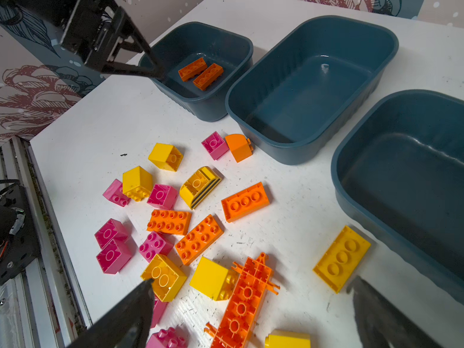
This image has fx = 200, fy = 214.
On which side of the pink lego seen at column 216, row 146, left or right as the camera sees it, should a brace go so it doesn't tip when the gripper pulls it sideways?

right

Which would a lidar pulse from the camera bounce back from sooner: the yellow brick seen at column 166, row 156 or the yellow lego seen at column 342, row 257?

the yellow lego

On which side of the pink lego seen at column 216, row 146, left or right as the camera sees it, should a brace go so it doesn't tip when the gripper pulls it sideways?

right

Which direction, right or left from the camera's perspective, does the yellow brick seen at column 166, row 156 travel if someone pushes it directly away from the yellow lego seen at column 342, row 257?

left

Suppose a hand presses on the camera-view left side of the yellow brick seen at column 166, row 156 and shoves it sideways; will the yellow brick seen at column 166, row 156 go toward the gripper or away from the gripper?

toward the gripper

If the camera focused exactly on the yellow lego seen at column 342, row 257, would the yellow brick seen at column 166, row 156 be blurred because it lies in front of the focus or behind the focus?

behind the focus

